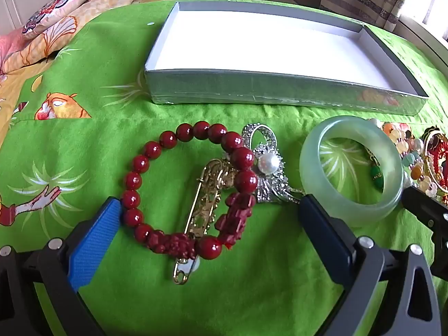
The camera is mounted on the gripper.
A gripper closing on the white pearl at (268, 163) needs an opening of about 1.2 cm.
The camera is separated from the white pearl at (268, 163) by 10.8 cm.
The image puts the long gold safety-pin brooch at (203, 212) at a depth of 10.5 cm.
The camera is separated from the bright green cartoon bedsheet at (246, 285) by 8.7 cm.
